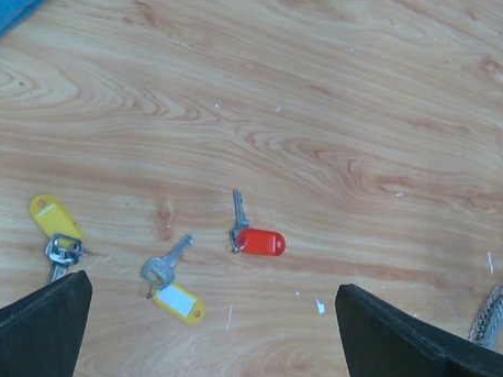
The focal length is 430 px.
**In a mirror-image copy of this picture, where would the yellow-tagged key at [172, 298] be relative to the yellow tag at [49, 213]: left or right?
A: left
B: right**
A: left

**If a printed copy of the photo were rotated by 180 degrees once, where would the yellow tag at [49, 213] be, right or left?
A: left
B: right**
B: right

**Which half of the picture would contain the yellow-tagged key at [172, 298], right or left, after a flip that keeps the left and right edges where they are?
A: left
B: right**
A: left

